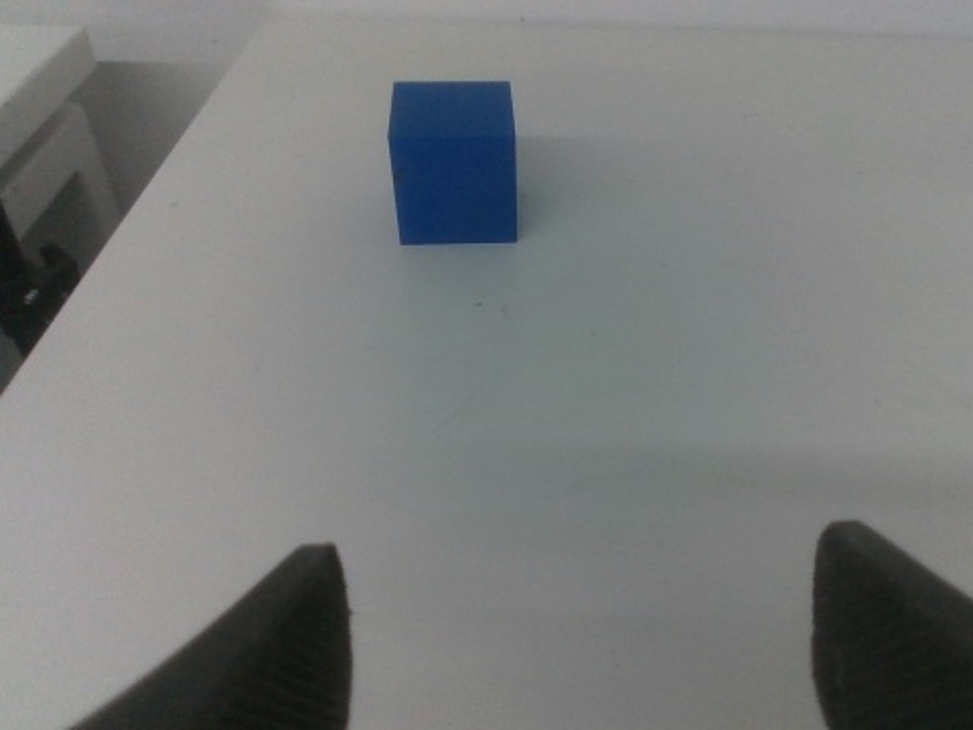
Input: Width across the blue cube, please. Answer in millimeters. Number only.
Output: 49
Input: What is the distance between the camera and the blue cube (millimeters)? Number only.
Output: 376
